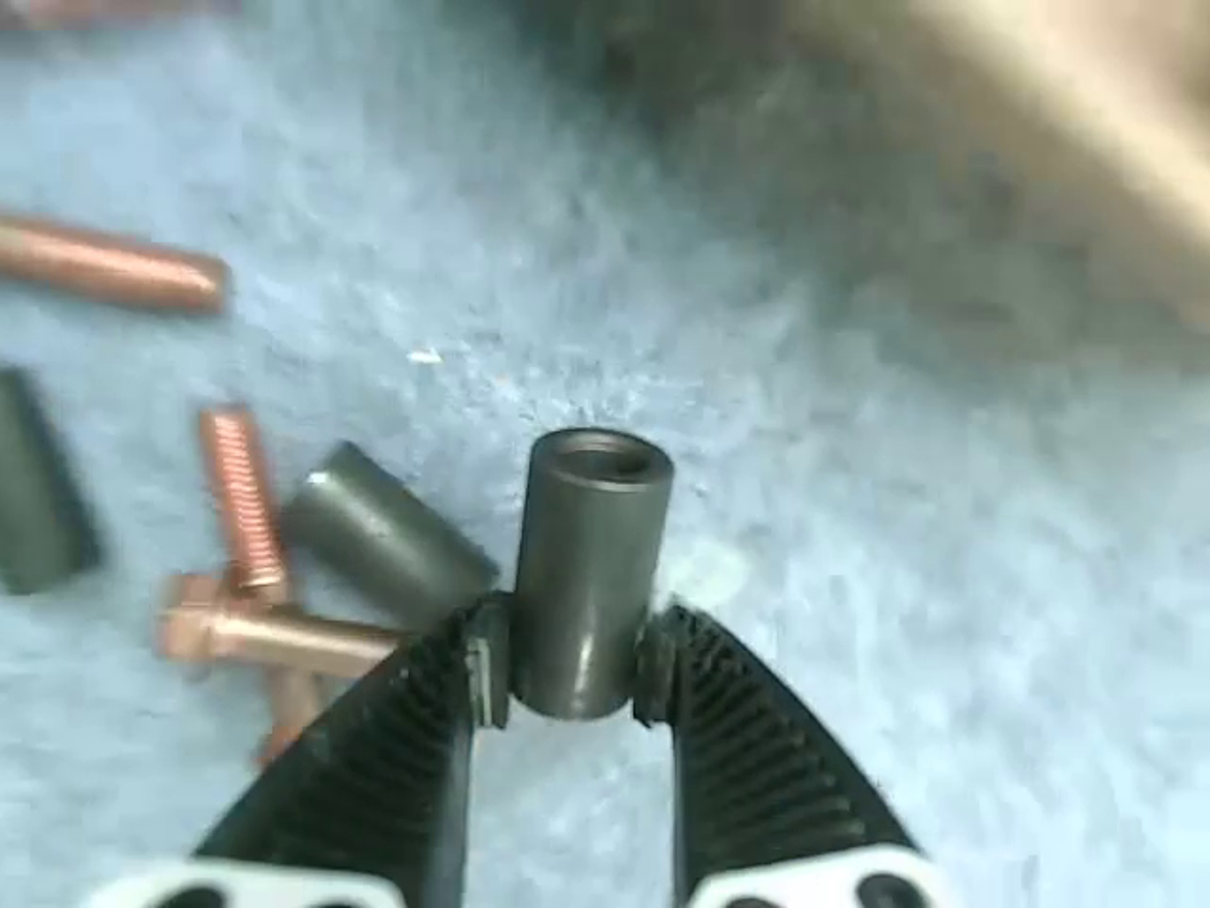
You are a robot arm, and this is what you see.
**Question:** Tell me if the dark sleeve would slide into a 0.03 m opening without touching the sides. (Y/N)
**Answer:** Y

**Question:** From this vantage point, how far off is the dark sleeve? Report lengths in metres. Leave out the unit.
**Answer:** 0.104

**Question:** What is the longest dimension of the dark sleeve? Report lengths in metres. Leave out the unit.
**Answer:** 0.039

